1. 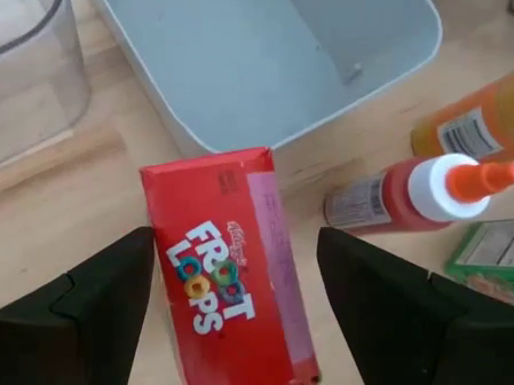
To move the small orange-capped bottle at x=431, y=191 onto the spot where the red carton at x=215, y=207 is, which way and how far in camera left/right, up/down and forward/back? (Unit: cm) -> 9.0 centimetres to the left; 0.3 centimetres down; 5.1 centimetres back
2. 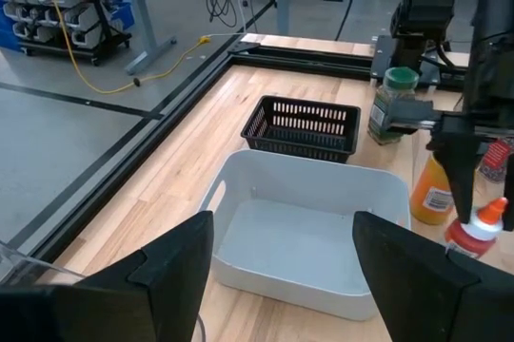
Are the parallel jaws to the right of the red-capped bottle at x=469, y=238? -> No
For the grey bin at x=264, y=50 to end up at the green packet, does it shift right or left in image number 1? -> Right
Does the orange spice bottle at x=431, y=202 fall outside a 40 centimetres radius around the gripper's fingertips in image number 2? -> No
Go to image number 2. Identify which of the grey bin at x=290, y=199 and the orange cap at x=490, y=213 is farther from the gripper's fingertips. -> The grey bin
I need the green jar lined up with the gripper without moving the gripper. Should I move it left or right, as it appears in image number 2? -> Left
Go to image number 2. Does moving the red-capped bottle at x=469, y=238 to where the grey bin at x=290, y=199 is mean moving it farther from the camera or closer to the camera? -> Farther
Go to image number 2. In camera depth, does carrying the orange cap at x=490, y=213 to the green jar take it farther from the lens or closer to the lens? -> Farther
